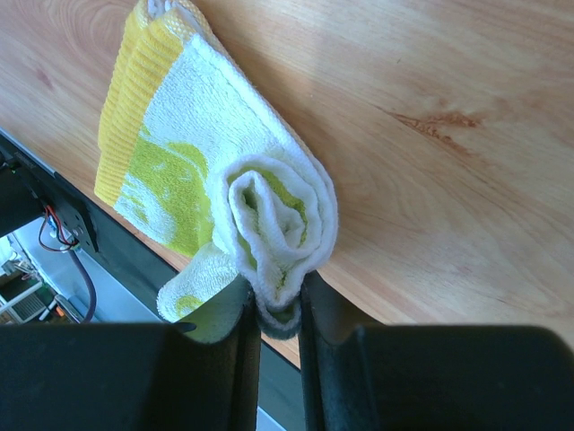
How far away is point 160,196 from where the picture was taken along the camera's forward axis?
0.179 meters

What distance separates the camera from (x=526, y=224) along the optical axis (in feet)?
0.318

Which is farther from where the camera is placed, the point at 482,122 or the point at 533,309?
the point at 533,309

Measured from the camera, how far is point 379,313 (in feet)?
0.518

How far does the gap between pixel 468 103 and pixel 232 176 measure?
74 mm

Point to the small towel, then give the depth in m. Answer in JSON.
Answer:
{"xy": [193, 135], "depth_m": 0.141}

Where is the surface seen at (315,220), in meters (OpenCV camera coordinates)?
(0.011, 0.002, 0.121)

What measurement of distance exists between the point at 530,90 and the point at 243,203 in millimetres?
84

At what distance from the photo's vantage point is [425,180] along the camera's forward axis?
4.27 inches

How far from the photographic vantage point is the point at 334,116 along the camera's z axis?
0.116 m

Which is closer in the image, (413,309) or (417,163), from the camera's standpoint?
(417,163)

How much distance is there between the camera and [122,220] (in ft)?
0.979

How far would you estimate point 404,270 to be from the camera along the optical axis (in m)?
0.135

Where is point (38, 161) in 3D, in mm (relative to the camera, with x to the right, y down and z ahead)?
(-254, -55, 356)

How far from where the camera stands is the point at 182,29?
0.391 feet

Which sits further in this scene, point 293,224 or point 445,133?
point 293,224

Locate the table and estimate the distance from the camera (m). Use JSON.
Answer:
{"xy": [430, 108], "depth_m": 0.096}

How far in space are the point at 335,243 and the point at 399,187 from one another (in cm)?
4.3

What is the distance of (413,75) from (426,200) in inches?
1.56
